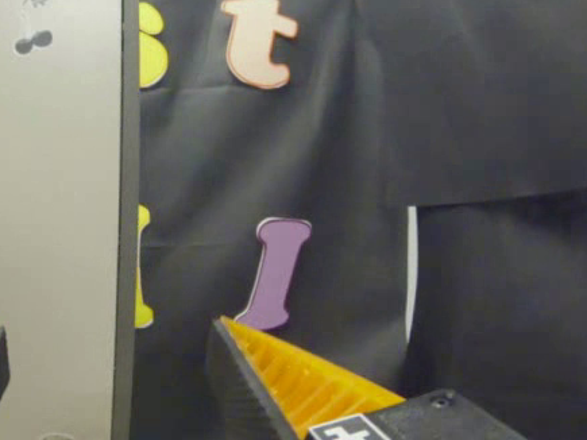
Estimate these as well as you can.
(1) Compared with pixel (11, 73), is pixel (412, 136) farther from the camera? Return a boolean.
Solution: true
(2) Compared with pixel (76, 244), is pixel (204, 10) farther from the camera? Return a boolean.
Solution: true
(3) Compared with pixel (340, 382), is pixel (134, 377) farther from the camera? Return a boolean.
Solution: true
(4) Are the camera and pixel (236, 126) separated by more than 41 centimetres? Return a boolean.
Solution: true
